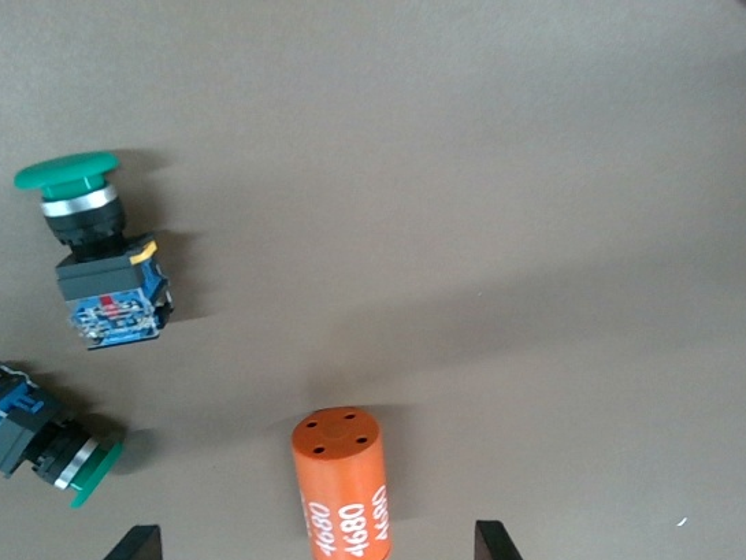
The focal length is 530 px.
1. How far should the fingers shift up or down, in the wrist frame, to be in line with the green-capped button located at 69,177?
up by 0.118 meters
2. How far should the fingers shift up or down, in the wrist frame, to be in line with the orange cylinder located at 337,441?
up by 0.002 meters
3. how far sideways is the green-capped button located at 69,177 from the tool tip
left by 0.098 meters
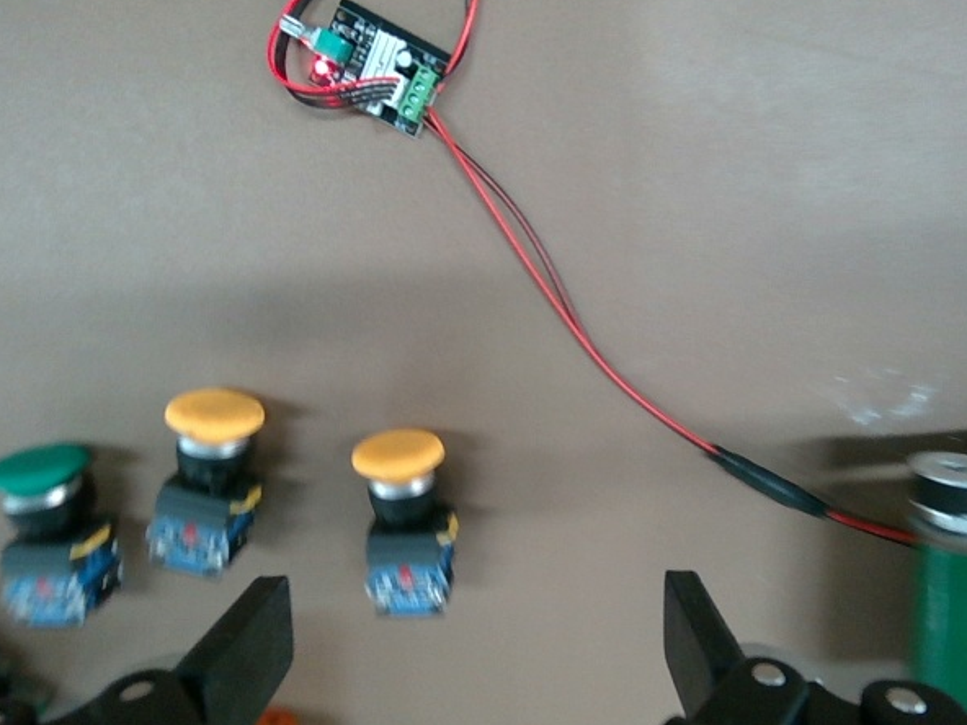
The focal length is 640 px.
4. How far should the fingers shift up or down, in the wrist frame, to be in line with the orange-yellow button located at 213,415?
up by 0.024 meters
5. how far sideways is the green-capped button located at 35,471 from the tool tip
left by 0.205 meters
